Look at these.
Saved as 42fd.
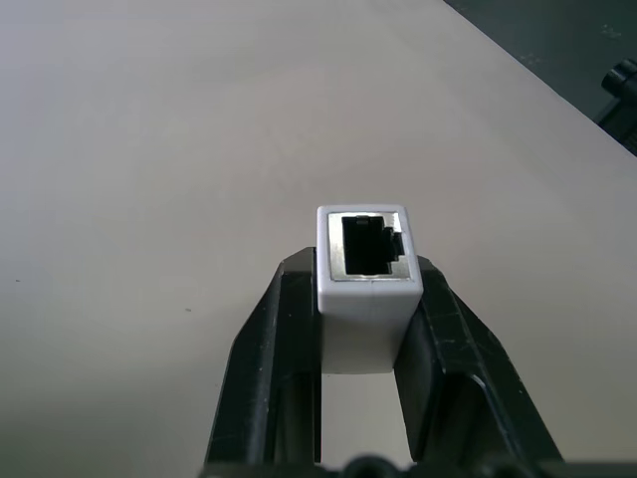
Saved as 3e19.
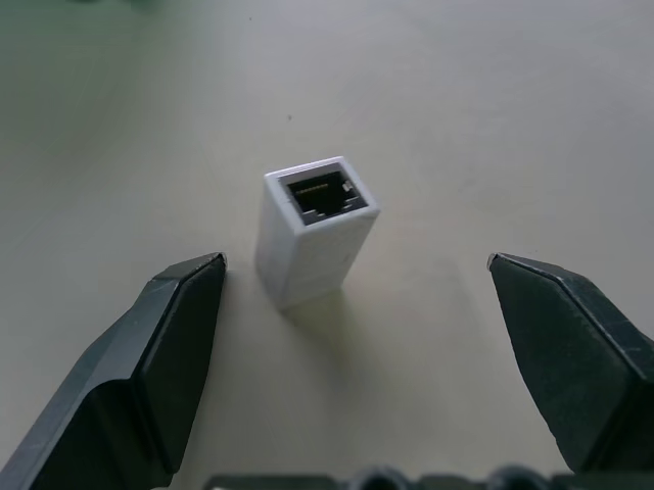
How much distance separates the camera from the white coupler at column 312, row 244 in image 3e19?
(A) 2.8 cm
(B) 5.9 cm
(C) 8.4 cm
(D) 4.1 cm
(C)
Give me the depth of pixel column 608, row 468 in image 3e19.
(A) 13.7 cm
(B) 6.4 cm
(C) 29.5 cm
(B)
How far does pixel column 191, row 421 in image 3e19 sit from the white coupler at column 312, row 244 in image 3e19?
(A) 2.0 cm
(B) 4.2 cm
(B)
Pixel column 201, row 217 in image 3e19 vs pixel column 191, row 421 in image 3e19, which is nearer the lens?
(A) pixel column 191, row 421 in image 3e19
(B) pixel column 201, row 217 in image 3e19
(A)
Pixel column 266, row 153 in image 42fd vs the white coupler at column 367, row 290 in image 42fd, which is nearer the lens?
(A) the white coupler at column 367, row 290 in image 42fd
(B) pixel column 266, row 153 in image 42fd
(A)
